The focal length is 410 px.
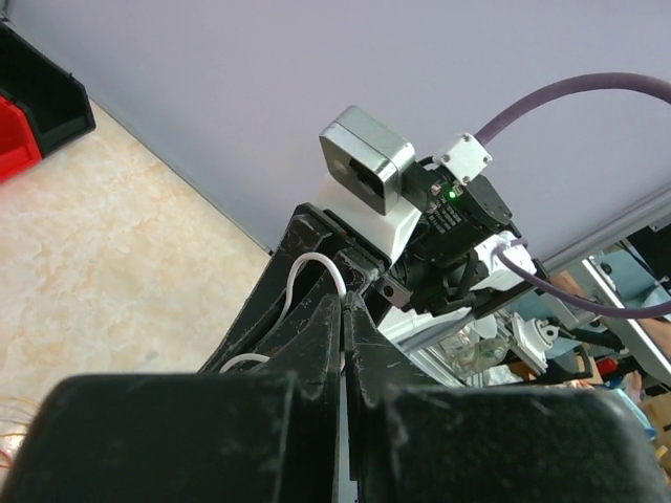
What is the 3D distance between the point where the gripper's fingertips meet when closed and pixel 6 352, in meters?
0.459

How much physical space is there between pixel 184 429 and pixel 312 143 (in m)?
0.736

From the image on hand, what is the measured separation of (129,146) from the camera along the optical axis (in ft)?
2.323

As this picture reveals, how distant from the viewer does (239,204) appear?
81.8 centimetres

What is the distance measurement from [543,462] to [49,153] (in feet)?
2.279

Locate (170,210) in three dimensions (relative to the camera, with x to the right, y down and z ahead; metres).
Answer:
(-0.290, -0.071, 0.693)

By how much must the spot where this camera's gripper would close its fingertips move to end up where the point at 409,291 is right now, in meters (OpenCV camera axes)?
(0.035, 0.002, 0.067)

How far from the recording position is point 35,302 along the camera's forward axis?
18.58 inches

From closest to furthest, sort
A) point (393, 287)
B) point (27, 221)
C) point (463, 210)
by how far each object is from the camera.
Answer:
point (393, 287)
point (463, 210)
point (27, 221)

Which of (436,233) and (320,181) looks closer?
(436,233)

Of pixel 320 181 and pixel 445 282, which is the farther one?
pixel 320 181

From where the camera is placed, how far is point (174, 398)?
33mm

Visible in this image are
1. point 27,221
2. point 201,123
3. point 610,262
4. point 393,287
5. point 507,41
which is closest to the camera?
point 393,287

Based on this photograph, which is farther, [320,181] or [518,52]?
[320,181]

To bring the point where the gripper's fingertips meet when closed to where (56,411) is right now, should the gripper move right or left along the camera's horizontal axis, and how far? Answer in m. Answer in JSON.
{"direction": "left", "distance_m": 0.024}

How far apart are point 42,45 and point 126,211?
0.402 meters

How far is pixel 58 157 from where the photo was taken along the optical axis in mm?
598

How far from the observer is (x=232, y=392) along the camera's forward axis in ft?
0.110

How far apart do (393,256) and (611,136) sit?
592 mm

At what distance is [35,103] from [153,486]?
0.771m

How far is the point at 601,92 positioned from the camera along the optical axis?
23.37 inches

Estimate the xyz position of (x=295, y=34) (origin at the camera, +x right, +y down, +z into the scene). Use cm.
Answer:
(-7.3, -34.6, 64.5)

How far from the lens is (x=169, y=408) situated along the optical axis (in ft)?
0.107

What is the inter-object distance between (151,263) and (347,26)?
46.7 centimetres

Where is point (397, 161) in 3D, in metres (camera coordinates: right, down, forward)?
(0.025, -0.040, 0.180)

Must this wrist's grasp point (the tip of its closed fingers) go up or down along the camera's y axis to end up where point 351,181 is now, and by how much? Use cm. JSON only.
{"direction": "up", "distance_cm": 5.4}

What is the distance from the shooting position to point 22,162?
0.522m
